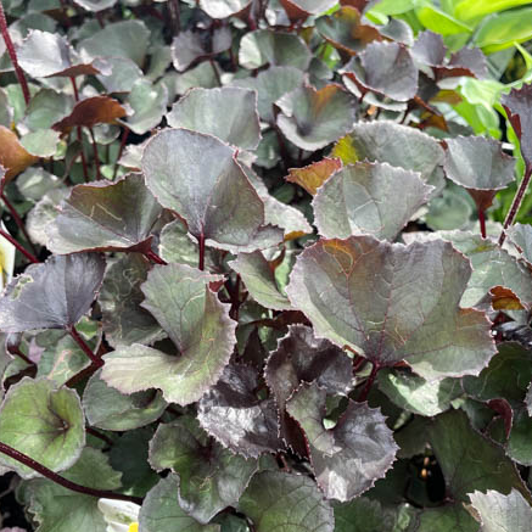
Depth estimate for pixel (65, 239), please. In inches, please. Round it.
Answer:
About 24 in.
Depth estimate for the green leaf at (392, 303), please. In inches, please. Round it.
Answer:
About 22 in.
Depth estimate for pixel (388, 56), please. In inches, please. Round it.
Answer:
About 32 in.
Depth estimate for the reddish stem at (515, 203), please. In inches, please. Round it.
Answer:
About 27 in.
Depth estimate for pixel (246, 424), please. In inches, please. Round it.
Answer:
About 23 in.
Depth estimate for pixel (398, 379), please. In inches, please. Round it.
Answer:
About 25 in.
